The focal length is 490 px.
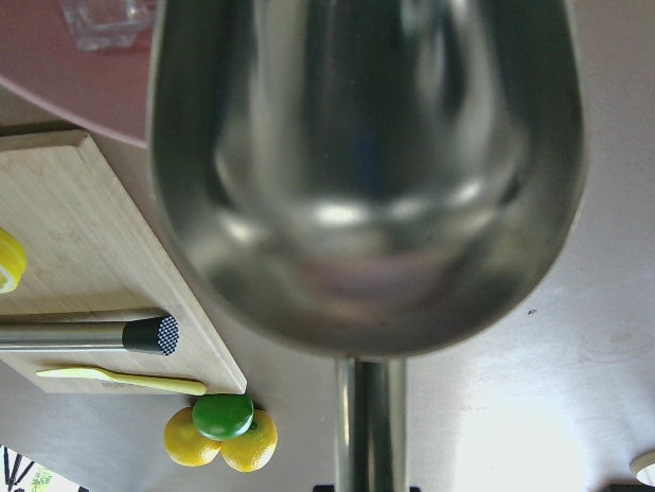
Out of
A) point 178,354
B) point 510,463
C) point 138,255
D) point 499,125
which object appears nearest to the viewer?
point 499,125

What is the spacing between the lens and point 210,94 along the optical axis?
0.358 feet

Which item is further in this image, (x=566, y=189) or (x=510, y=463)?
(x=510, y=463)

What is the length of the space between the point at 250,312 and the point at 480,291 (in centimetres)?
5.4

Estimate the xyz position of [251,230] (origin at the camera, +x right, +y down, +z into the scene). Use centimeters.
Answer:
(-1.7, -0.3, 10.8)

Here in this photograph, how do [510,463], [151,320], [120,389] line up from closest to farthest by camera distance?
[151,320], [120,389], [510,463]

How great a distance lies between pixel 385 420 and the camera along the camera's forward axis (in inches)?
4.28

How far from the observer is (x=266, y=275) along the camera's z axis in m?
0.11

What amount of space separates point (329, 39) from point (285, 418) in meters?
0.56

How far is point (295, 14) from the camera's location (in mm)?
110

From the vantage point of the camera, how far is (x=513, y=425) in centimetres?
56.8

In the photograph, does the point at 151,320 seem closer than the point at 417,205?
No

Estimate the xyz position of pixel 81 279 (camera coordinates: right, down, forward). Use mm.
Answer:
(-188, 25, 373)

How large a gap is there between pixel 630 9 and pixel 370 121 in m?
0.18

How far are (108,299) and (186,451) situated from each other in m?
0.25

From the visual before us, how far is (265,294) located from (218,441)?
0.52 meters

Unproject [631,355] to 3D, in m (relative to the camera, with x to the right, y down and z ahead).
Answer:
(0.266, 0.096, 0.430)

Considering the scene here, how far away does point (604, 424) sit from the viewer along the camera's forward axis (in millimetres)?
547

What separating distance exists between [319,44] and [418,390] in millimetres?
462

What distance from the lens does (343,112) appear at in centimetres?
10.8

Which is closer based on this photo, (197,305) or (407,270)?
(407,270)

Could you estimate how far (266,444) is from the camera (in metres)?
0.56

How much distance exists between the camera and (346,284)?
11.0cm
